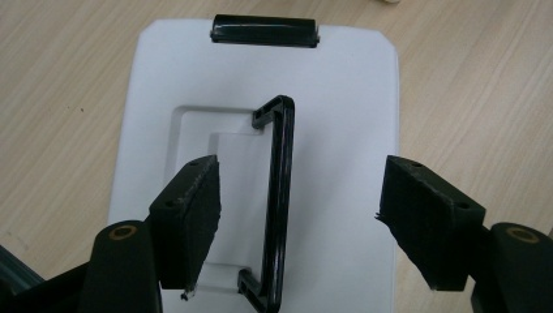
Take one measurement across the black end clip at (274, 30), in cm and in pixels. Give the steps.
Actual span ≈ 6.8 cm
Edges: (212, 28), (317, 33)
Span in pixels = √((317 - 212)² + (33 - 28)²) = 105 px
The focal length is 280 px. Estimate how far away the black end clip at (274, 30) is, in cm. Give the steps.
Distance = focal length · actual span / span in pixels = 280 · 6.8 / 105 = 18.1 cm
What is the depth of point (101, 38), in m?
0.22
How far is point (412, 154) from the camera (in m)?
0.20
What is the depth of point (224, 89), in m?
0.18
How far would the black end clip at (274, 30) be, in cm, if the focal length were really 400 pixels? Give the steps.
Distance = focal length · actual span / span in pixels = 400 · 6.8 / 105 = 25.9 cm
